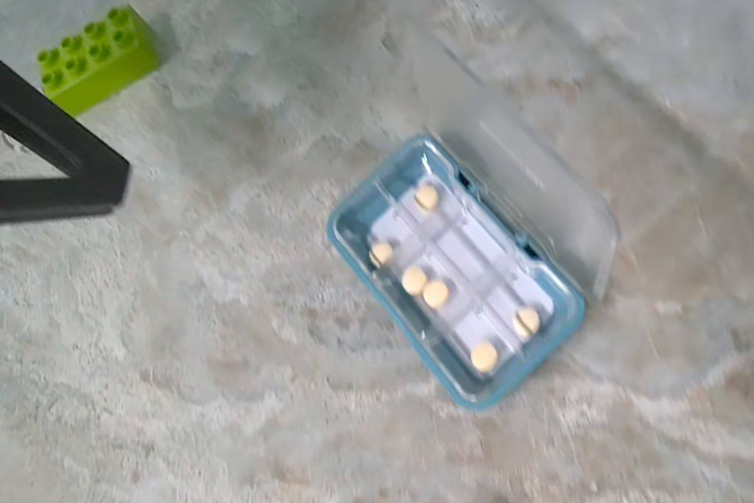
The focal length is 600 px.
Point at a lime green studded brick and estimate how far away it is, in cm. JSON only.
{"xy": [101, 59], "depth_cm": 34.4}
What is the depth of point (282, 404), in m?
0.280
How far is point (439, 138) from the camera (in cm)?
30.1
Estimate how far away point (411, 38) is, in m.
0.324
